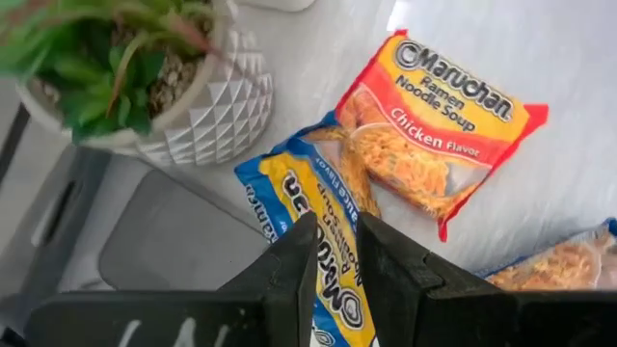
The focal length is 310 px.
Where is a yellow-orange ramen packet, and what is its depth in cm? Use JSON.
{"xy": [436, 126], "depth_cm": 23.7}
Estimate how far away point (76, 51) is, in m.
0.144
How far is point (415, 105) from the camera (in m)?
0.241
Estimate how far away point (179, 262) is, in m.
0.281
